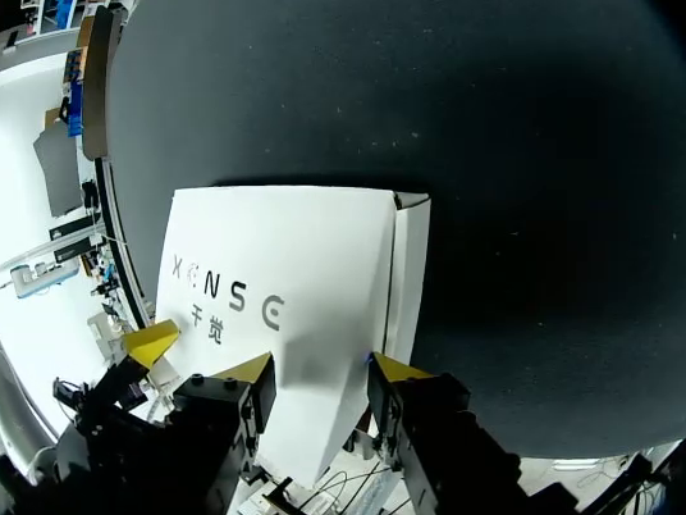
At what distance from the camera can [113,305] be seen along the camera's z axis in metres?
1.39

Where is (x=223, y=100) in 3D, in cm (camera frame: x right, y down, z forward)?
(-9.7, -13.2, 18.1)

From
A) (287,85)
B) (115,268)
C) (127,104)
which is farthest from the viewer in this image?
(115,268)

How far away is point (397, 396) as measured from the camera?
0.248 ft

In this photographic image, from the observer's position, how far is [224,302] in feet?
0.47

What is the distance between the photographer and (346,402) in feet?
0.36

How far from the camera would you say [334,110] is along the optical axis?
0.447ft

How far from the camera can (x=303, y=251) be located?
0.382 feet

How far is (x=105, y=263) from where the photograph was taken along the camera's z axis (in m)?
1.07

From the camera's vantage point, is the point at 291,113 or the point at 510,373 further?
the point at 291,113

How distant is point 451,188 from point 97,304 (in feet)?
11.29

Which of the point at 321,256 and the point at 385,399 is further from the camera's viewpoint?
the point at 321,256

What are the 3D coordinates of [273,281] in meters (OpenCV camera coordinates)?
(-0.033, 0.011, 0.125)

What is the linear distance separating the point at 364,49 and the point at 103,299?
2.56 meters

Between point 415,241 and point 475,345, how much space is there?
0.236 feet

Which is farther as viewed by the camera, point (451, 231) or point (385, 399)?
point (451, 231)

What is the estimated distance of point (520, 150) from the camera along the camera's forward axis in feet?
0.31

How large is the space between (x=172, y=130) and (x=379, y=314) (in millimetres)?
304

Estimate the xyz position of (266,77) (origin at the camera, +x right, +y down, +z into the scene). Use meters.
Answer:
(-0.051, -0.126, 0.152)

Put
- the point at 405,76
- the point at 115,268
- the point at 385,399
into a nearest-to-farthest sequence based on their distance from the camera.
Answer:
the point at 385,399 < the point at 405,76 < the point at 115,268

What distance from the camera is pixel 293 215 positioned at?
121 millimetres

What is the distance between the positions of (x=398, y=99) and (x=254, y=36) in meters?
0.13

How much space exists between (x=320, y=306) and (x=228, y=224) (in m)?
0.08
